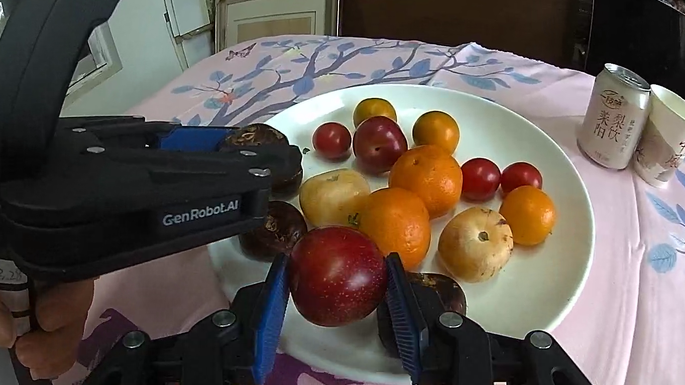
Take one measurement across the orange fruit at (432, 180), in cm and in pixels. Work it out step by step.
Physical size ≈ 4.3 cm
Edge pixels: (401, 156), (458, 200)
Size in pixels = √((458 - 401)² + (200 - 156)²) = 72 px
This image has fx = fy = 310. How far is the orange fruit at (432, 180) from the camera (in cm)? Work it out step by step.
Distance from the camera = focal length · physical size / size in pixels = 310 · 4.3 / 72 = 18.5 cm
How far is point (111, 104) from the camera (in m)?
0.991
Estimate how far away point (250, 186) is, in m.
0.090
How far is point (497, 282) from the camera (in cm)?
15.4
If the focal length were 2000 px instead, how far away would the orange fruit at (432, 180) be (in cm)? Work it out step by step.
Distance from the camera = focal length · physical size / size in pixels = 2000 · 4.3 / 72 = 119.4 cm
